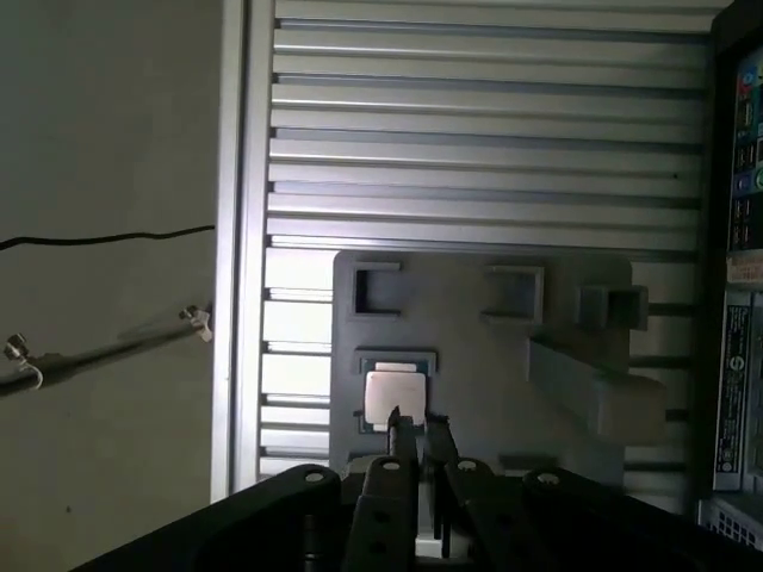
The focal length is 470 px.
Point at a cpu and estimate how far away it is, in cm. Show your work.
Pixel: (395, 397)
Edge pixels: (364, 400), (426, 400)
Size in the image = 426 - 364 = 62 px
Physical size: about 4.3 cm
Depth = focal length * physical size / size in the image = 470 * 4.3 / 62 = 32.6 cm
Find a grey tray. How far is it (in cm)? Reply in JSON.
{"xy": [477, 346], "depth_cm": 34.3}
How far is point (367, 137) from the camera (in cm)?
34.5
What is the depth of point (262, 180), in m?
0.35
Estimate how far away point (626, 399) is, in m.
0.20
